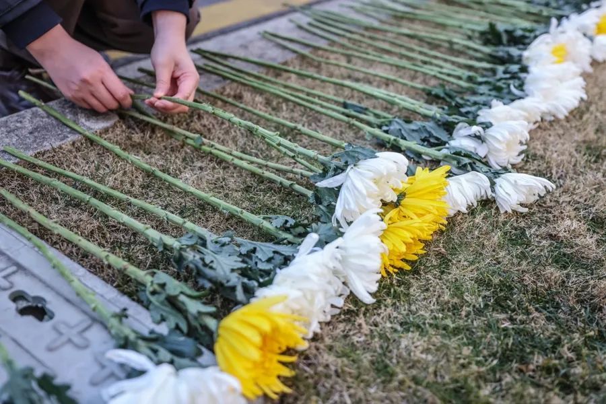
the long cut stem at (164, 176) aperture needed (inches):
0.3
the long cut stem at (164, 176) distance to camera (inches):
39.3
